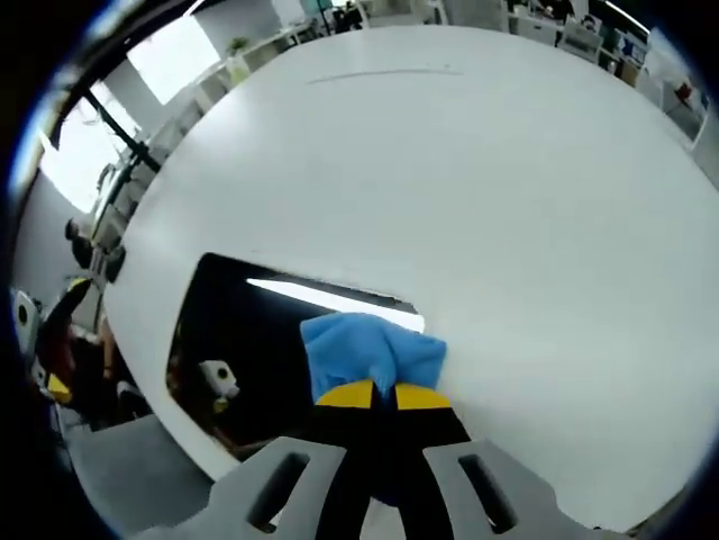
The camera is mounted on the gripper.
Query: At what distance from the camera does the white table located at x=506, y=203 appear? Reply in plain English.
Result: It's about 16 centimeters away.
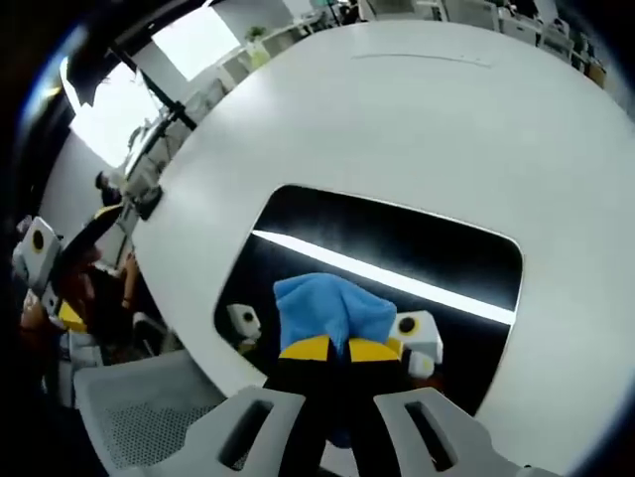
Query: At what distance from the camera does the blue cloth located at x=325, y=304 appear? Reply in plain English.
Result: It's about 12 centimeters away.
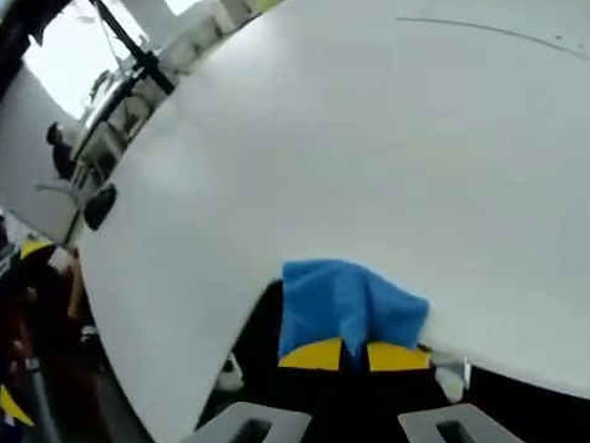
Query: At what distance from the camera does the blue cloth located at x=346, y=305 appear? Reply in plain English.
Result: It's about 11 centimeters away.
